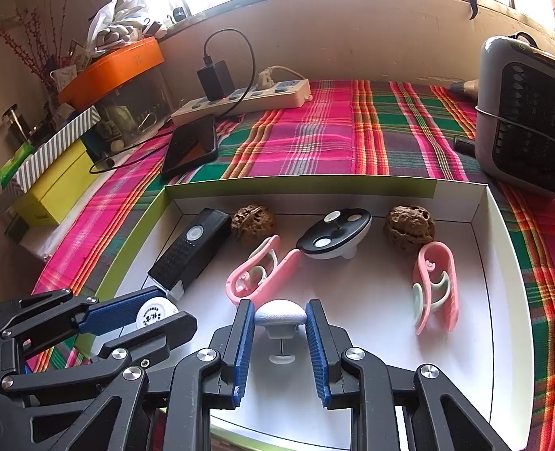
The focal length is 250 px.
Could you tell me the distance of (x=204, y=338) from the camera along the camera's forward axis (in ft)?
0.430

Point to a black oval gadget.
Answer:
(336, 234)

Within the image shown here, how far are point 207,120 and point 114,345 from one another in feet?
1.176

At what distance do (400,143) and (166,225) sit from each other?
239 mm

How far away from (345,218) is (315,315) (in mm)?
63

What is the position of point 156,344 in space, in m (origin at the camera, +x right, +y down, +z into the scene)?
(-0.058, 0.055, 0.098)

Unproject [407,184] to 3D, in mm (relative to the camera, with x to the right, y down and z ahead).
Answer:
(81, -27, 138)

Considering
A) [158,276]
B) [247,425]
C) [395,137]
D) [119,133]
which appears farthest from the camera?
[119,133]

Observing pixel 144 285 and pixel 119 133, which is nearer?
pixel 144 285

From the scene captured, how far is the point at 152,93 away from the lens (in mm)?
482

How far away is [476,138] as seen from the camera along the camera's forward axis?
16.1cm

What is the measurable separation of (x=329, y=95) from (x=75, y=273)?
430 millimetres

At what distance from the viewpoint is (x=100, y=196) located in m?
0.318

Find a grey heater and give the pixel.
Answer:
(529,115)

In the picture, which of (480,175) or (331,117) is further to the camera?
(331,117)

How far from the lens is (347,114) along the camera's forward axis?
293 mm

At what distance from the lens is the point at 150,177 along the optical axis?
0.301 m

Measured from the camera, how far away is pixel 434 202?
139mm

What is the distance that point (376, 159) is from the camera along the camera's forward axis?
212 millimetres

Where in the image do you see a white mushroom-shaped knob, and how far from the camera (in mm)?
(279,312), 110 mm

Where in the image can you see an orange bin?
[114,67]
